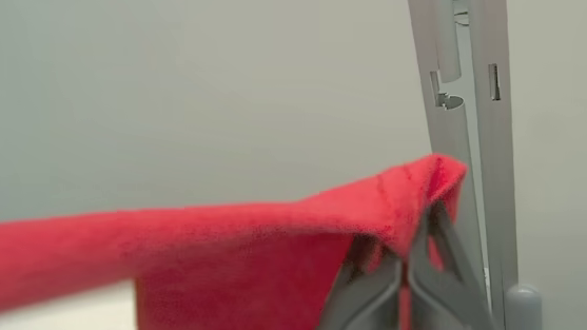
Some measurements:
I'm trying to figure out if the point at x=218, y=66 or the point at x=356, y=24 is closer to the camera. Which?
Pretty sure it's the point at x=356, y=24.
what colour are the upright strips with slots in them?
they're grey.
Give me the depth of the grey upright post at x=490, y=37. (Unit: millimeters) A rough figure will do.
423mm or so.
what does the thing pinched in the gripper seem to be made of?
it looks like soft fabric.
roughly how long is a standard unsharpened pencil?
it's about 19 centimetres long.
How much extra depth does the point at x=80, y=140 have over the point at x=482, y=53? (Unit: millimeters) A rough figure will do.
I'd say 212mm.
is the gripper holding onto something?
yes, it is
